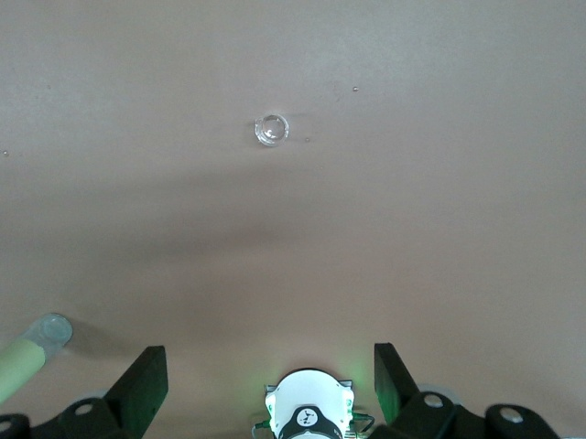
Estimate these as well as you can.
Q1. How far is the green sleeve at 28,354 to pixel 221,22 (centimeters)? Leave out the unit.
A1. 65.5

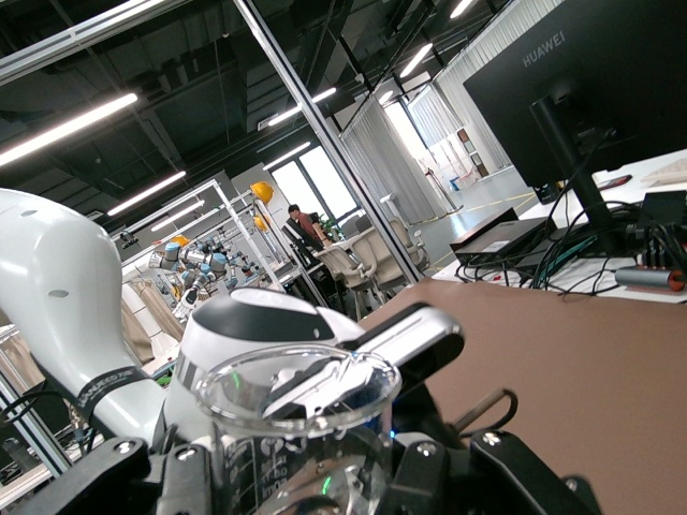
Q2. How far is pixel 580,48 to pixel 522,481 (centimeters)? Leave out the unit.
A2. 83.8

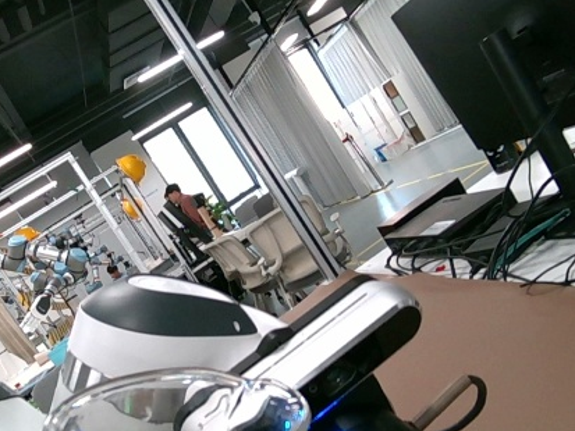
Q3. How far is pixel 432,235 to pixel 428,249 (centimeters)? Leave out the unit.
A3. 3.3

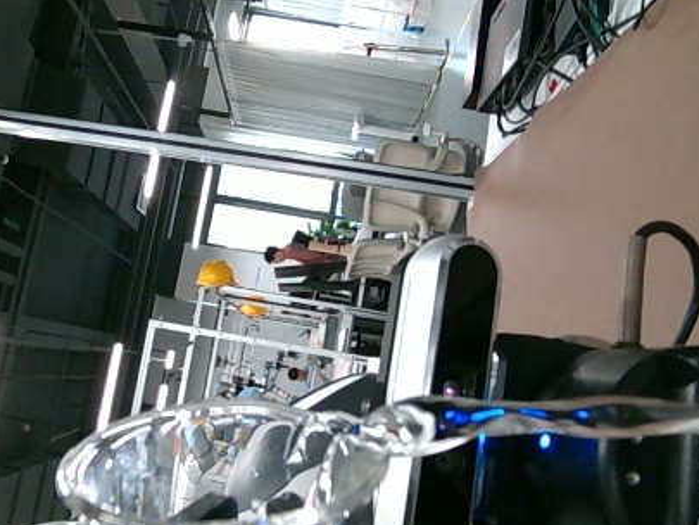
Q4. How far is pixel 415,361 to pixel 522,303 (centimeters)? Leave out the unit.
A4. 77.6

